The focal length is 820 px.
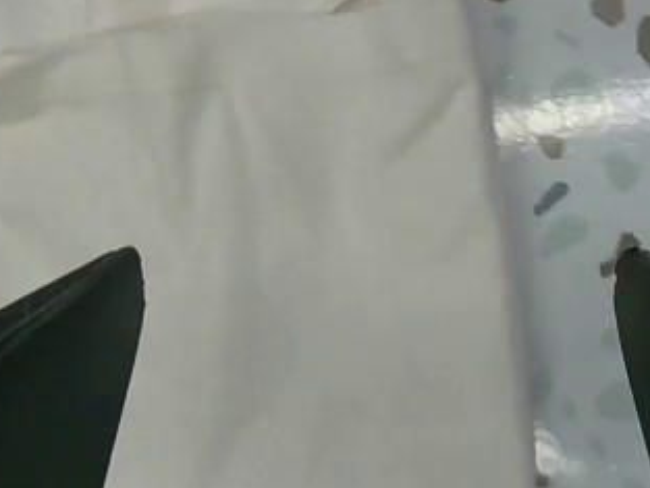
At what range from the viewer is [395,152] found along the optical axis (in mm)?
319

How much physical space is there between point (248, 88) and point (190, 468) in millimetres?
153

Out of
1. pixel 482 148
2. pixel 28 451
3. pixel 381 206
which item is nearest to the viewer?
pixel 28 451

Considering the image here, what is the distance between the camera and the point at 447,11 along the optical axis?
0.307m

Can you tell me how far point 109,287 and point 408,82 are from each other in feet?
0.666

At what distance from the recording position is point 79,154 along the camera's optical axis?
1.188 feet

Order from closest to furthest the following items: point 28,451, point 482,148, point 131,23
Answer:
point 28,451 < point 482,148 < point 131,23

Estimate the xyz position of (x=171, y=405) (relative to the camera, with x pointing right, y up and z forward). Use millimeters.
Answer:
(-60, -63, 334)

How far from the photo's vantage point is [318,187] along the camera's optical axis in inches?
13.09

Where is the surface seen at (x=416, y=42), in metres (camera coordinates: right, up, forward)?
(0.036, 0.078, 0.312)

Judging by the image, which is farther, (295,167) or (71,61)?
(71,61)

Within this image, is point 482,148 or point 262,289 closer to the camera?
point 482,148

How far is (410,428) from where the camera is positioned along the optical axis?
0.320 meters

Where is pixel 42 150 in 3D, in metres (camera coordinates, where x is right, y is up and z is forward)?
(-0.125, 0.042, 0.368)

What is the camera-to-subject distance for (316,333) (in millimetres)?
332

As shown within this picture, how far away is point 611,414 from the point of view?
305 mm

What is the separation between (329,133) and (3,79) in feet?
0.509

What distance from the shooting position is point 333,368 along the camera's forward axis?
0.329 meters

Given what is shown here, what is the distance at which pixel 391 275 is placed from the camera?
0.324 metres

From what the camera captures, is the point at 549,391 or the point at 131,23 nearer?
the point at 549,391

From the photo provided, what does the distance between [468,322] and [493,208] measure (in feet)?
0.148

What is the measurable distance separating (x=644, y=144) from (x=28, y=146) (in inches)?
10.32

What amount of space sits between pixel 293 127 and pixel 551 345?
133 millimetres
